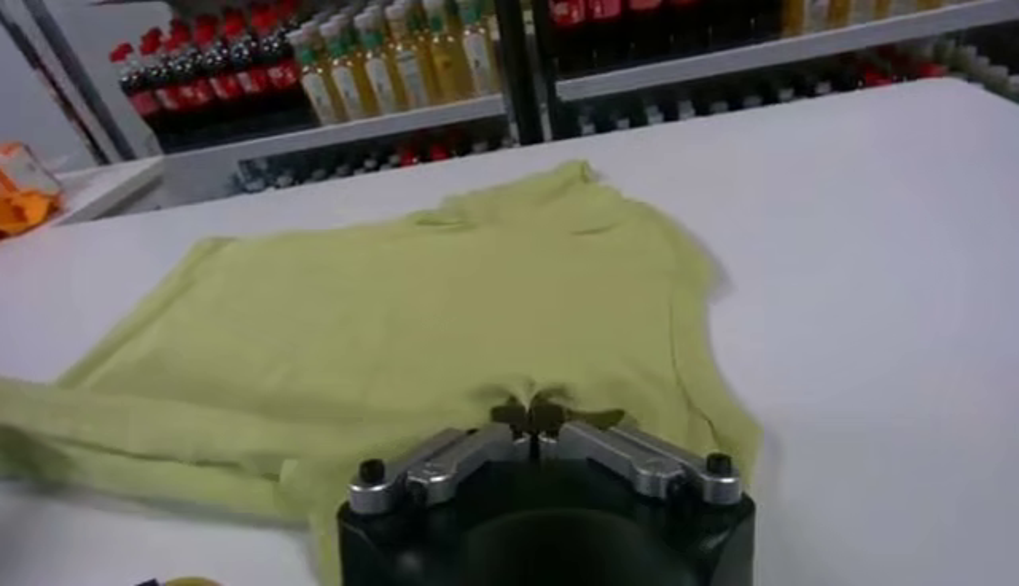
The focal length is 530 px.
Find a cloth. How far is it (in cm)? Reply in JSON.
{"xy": [320, 344], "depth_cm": 40.1}
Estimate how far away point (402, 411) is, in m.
0.313
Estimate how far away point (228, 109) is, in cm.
118.5
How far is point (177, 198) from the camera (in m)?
1.071
